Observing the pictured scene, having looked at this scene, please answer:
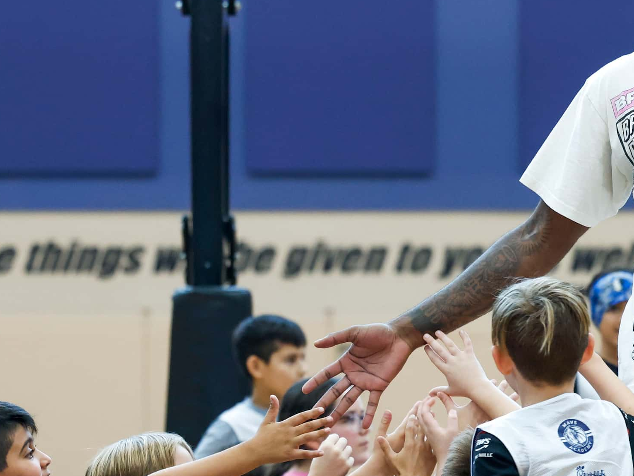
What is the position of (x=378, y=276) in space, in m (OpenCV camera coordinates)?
(0.39, 0.25, 16.95)

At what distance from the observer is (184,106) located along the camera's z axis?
16.9 metres

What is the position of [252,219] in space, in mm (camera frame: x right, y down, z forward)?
(-411, -115, 16954)

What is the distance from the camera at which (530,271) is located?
5.69m

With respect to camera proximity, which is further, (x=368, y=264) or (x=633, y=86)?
(x=368, y=264)

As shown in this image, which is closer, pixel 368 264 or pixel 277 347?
pixel 277 347

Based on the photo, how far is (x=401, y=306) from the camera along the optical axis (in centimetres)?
1690

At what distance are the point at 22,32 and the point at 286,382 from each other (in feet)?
19.3

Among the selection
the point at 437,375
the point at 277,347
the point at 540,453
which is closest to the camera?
the point at 540,453

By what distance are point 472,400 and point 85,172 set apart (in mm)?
11562

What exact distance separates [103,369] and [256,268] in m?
1.17

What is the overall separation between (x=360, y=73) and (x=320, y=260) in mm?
1223

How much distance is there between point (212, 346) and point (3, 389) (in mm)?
5311

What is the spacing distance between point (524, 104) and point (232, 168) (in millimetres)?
1908

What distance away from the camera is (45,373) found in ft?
54.7

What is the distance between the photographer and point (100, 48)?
1690cm

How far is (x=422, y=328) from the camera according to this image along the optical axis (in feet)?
18.5

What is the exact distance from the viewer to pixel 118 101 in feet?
55.4

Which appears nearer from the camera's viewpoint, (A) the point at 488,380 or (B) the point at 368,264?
(A) the point at 488,380

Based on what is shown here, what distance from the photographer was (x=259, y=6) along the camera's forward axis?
55.6 ft

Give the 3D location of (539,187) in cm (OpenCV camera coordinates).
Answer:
(47, -11, 562)

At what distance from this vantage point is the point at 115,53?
1688cm

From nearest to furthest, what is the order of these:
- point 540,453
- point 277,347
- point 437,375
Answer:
point 540,453, point 277,347, point 437,375
